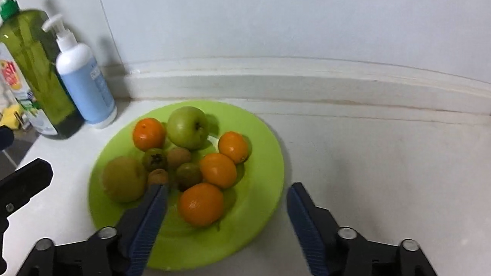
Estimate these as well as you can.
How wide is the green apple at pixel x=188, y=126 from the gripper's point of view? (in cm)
4.9 cm

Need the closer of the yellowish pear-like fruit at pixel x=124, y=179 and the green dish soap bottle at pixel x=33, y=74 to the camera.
The yellowish pear-like fruit

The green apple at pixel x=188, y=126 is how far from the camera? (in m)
0.251 m

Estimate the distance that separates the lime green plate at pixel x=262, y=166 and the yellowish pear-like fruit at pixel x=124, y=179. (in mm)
138 mm

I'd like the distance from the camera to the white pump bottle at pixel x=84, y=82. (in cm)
28.0 cm

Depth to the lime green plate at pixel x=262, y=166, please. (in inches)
9.3 in

